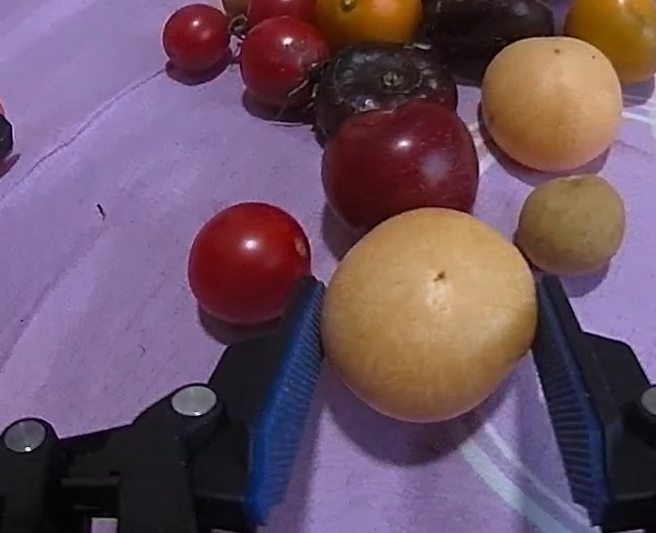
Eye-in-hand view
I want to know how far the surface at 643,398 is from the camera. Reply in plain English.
Its depth is about 76 millimeters.
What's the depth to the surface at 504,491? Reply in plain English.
Somewhere near 122 millimeters.
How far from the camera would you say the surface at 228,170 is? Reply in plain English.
188 millimeters, roughly.
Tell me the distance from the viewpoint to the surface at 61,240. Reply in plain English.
About 182 millimeters from the camera.
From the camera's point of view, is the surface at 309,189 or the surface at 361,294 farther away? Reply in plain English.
My answer is the surface at 309,189.
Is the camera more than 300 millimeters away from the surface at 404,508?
no
